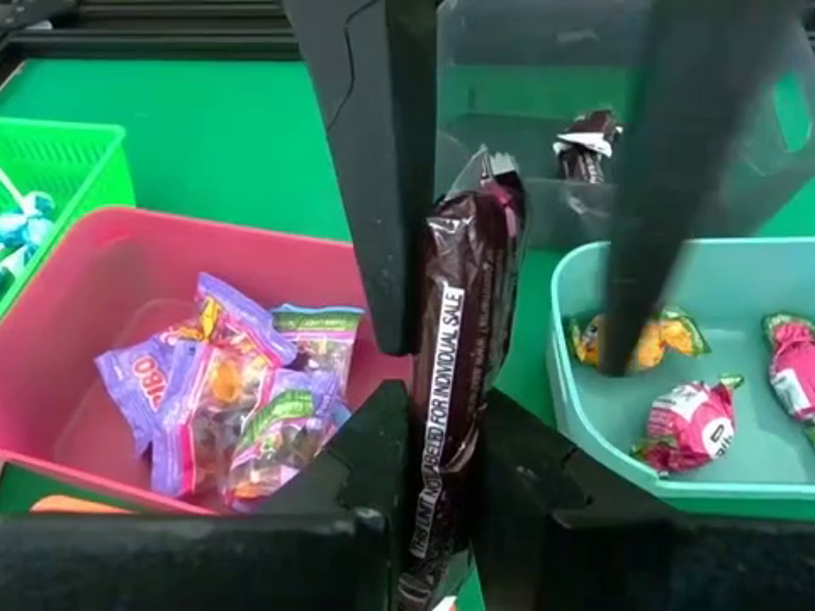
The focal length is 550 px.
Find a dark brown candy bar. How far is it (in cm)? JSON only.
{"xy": [472, 235], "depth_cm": 7.8}
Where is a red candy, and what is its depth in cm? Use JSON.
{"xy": [690, 418], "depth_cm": 23.0}
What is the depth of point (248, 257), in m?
0.27
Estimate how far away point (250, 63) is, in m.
0.45
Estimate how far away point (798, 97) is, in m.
0.29
